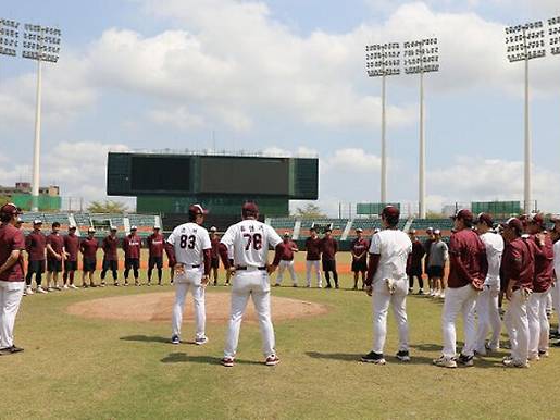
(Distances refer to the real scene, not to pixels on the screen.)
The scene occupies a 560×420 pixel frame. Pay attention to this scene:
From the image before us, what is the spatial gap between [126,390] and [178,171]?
5559 cm

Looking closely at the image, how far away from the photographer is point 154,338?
975 cm

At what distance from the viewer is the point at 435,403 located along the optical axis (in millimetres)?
6160

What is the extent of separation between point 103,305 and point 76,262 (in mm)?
5449

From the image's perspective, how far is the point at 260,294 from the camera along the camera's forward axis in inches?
309

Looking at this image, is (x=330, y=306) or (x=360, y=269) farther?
(x=360, y=269)

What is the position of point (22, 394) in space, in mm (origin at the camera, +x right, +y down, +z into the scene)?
(-2967, 2122, 6303)

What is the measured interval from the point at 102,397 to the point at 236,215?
187ft

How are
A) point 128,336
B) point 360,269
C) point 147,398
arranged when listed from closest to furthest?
1. point 147,398
2. point 128,336
3. point 360,269

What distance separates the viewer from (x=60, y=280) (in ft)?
70.9

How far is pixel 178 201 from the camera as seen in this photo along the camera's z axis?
65701 mm

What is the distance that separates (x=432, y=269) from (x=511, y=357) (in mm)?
8673

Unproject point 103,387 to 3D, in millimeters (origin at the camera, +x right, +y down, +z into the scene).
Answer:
(-2121, 2142, 6582)

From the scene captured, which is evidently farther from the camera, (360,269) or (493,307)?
(360,269)

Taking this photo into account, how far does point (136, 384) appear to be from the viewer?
673 centimetres

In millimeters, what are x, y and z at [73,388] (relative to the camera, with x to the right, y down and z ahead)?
(-2467, 2137, 6531)

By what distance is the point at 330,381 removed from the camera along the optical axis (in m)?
6.99

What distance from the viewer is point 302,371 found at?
7.48 meters

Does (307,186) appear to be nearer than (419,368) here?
No

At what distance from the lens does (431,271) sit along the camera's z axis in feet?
55.5

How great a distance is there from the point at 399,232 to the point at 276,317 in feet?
15.9

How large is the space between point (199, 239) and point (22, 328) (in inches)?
173

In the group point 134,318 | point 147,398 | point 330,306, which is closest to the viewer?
point 147,398
